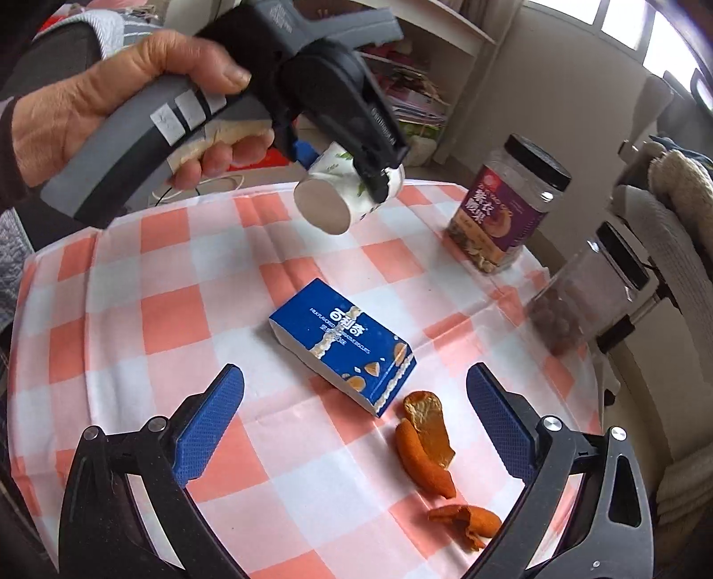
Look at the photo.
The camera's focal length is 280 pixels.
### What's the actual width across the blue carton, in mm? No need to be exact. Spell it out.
fifty-eight millimetres

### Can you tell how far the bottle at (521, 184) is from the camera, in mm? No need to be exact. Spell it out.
two hundred fifty-three millimetres

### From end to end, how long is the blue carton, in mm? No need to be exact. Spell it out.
one hundred seven millimetres

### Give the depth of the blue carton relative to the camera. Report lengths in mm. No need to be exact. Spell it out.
one hundred ninety millimetres

